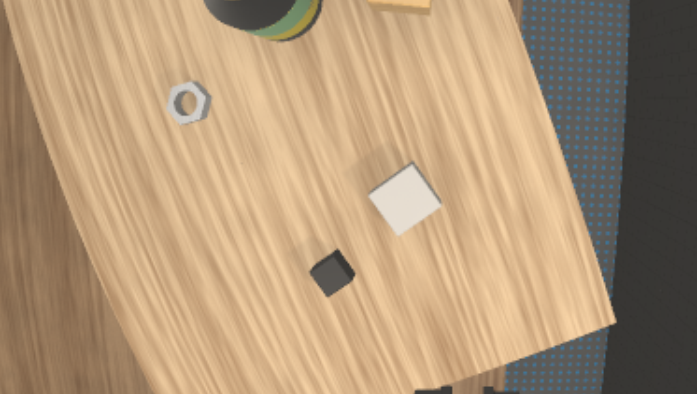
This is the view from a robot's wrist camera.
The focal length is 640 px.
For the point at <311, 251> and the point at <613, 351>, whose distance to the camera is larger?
the point at <613, 351>
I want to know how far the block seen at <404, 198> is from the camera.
about 0.396 m
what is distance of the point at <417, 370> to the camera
about 0.436 m
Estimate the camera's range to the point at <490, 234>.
about 0.415 m
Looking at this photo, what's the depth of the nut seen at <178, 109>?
about 0.421 m
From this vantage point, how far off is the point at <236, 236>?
about 0.437 m
